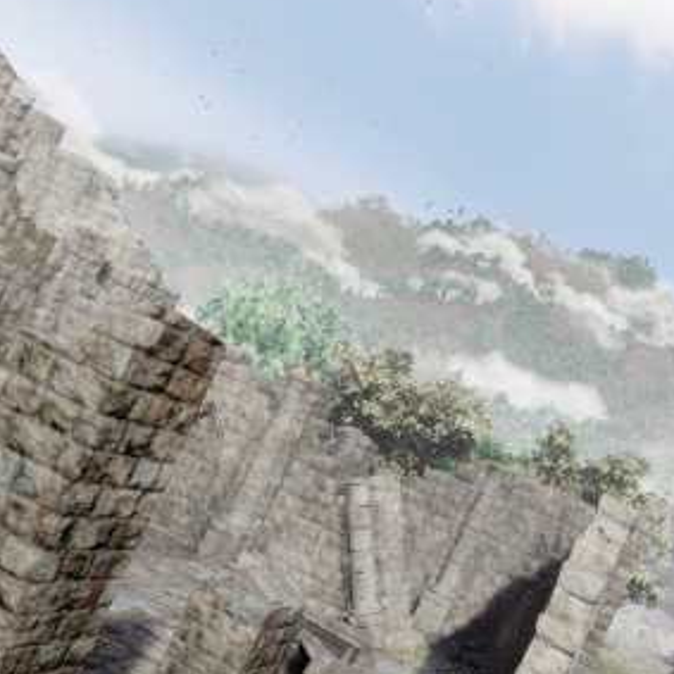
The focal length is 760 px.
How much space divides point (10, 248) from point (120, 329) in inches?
778

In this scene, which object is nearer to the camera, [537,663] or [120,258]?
[537,663]

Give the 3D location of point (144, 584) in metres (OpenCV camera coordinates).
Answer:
(-4.32, 5.78, 17.62)

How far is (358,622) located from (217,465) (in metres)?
6.60

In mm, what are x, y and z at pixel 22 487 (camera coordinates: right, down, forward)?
(-2859, 1468, 7491)

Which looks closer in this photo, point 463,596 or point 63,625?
point 63,625

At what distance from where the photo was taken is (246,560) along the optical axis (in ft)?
71.1

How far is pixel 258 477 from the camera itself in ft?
72.8

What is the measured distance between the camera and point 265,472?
22.3 meters

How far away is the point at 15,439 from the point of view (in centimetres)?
766

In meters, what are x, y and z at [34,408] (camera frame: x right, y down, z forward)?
(-2.77, 0.75, 7.68)

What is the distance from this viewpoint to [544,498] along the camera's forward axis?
24165 millimetres

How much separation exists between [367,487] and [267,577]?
3924mm

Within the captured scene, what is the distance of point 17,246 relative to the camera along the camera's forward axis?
2577 cm

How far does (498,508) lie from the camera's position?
80.2 ft

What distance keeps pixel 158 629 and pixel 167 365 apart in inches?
361

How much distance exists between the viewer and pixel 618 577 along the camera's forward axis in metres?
17.8

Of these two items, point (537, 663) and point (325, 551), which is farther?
point (325, 551)

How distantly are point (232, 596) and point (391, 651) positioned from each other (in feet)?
30.5

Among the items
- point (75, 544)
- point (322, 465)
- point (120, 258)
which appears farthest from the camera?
point (120, 258)

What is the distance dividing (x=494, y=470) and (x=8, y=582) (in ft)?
63.4

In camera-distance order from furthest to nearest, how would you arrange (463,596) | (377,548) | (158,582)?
(463,596), (377,548), (158,582)

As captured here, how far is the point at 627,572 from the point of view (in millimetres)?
17771
